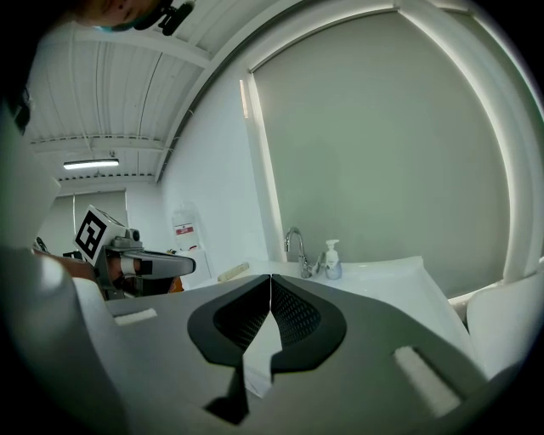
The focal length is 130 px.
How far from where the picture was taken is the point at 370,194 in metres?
0.540

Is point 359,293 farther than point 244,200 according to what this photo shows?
No

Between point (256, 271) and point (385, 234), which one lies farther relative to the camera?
point (256, 271)

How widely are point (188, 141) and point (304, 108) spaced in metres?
1.623

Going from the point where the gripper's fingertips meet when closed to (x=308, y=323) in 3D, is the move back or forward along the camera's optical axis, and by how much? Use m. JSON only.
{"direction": "back", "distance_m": 0.049}

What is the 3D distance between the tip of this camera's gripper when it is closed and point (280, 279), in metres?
0.016

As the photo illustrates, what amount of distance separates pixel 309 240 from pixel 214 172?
94.8cm

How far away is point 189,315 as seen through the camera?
0.043 meters

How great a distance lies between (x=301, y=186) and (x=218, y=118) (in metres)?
1.006

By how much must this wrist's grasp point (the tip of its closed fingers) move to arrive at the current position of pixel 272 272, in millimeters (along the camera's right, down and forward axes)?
(2, 272, 579)

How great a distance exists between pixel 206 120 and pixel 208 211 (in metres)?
1.002

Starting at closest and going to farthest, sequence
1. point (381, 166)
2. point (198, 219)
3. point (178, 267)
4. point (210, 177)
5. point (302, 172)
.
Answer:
point (178, 267) → point (381, 166) → point (302, 172) → point (210, 177) → point (198, 219)

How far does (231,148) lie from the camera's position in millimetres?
868

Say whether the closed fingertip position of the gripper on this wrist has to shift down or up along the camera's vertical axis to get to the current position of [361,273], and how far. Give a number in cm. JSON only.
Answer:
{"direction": "down", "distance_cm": 19.3}

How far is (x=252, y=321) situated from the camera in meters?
0.073

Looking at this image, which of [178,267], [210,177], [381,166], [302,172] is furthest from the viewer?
[210,177]

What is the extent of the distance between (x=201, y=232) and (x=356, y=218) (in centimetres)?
146.9

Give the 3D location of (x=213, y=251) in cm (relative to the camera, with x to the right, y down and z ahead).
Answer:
(-60.0, 36.8, 120.1)

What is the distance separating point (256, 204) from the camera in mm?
770

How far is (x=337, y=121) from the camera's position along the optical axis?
57.2 cm

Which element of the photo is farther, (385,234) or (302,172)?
(302,172)

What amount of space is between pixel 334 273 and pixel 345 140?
0.652 meters

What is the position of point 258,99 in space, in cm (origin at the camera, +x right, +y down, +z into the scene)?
(-12.3, -97.6, 87.3)

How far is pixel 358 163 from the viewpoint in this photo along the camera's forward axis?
21.78 inches

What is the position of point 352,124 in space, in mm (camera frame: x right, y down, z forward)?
(418, -477, 533)

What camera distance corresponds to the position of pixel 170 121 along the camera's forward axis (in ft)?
4.817

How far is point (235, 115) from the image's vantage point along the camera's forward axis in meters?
0.823
